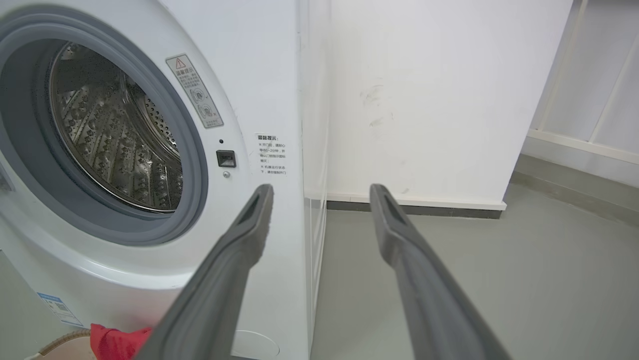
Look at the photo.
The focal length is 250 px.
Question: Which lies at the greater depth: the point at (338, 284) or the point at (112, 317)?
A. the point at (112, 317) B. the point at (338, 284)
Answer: B

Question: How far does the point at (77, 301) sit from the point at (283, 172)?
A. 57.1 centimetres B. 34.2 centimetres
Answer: A

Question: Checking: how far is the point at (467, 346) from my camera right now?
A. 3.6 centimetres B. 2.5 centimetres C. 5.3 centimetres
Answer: C

